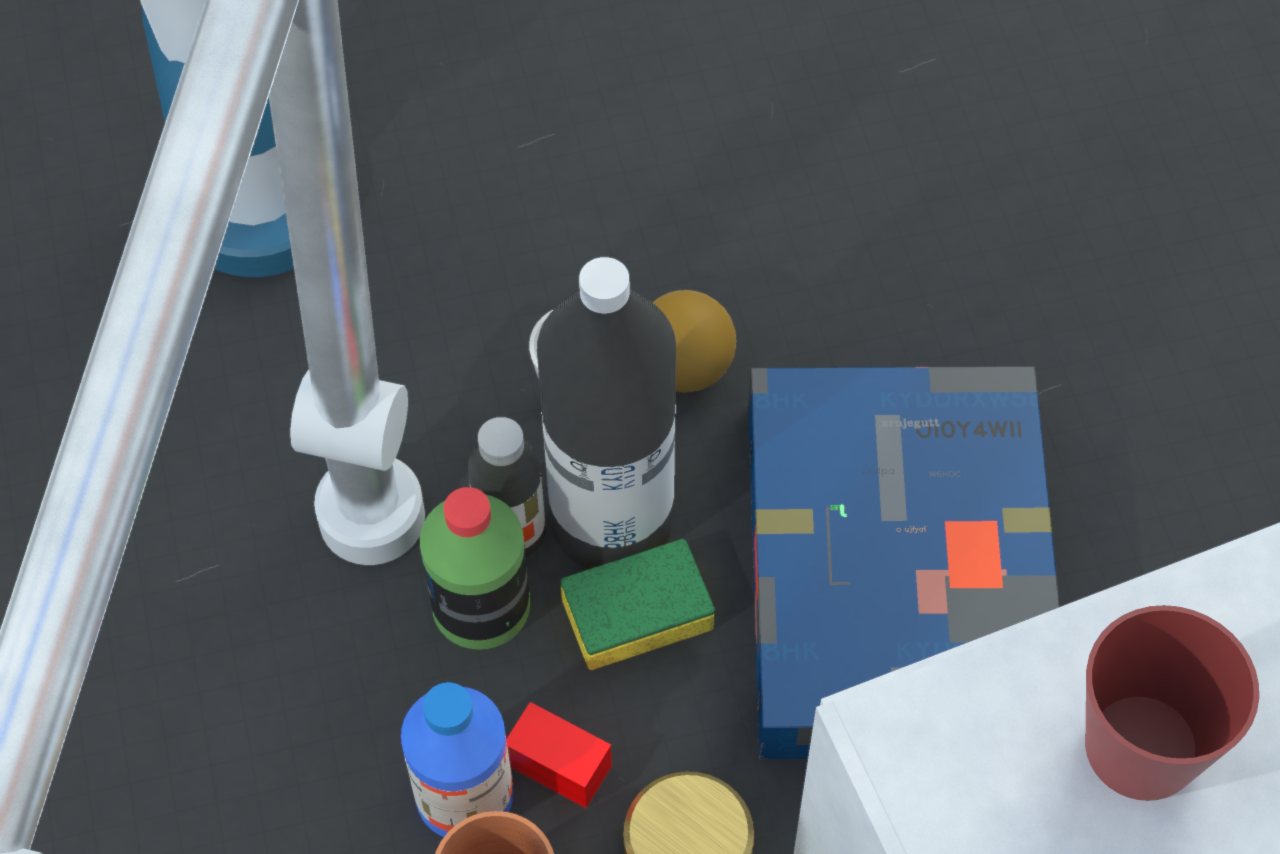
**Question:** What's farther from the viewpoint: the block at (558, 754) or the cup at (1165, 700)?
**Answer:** the block

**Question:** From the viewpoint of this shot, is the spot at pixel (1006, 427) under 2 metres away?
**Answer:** yes

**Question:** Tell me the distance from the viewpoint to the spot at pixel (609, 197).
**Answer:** 1.82 metres

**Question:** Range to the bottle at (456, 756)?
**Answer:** 1.46 metres

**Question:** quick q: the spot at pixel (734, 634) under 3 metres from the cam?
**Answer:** yes

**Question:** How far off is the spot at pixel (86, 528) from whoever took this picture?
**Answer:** 1.11 metres

